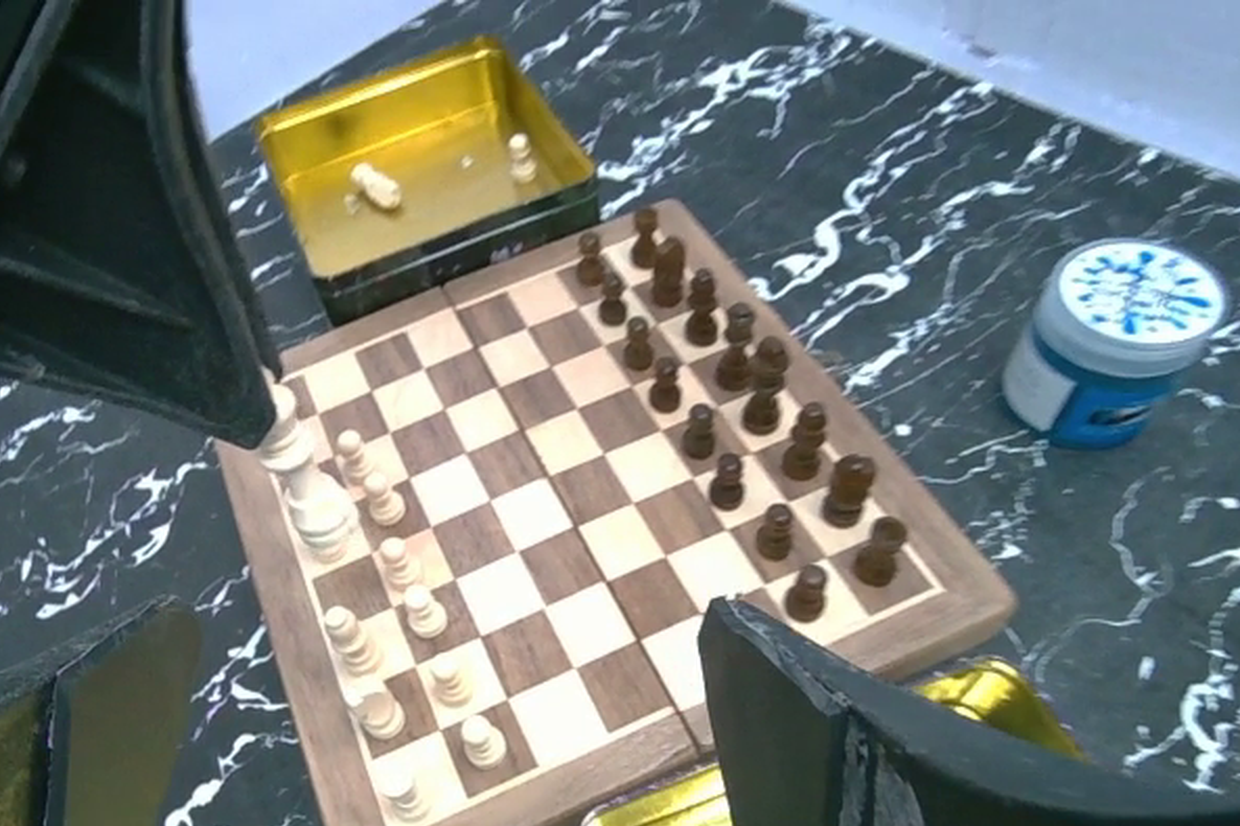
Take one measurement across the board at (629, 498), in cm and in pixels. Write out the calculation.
Real span ~ 28.3 cm
Endpoints: (278, 661), (844, 399)
Apparent span = sqrt((844 - 278)**2 + (661 - 399)**2) = 624 px
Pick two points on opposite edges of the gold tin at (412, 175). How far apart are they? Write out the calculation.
Real span ~ 18.1 cm
Endpoints: (292, 223), (557, 119)
Apparent span = sqrt((557 - 292)**2 + (223 - 119)**2) = 285 px
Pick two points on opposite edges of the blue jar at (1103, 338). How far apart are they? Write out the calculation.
Real span ~ 6.4 cm
Endpoints: (1039, 300), (1178, 382)
Apparent span = sqrt((1178 - 1039)**2 + (382 - 300)**2) = 161 px
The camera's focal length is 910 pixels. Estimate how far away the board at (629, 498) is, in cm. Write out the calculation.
Depth = focal length * real span / apparent span = 910 * 28.3 / 624 = 41.3 cm
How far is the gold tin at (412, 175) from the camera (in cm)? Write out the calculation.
Depth = focal length * real span / apparent span = 910 * 18.1 / 285 = 57.8 cm
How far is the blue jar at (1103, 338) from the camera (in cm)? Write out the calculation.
Depth = focal length * real span / apparent span = 910 * 6.4 / 161 = 36.2 cm
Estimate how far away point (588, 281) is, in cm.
48.3
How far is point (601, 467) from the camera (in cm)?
42.1
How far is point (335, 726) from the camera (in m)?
0.373
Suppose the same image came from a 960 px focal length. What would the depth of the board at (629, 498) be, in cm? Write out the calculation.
Depth = focal length * real span / apparent span = 960 * 28.3 / 624 = 43.5 cm
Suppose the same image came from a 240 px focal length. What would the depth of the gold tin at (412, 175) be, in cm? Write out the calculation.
Depth = focal length * real span / apparent span = 240 * 18.1 / 285 = 15.2 cm
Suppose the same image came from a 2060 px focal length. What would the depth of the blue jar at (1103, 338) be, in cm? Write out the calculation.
Depth = focal length * real span / apparent span = 2060 * 6.4 / 161 = 81.9 cm
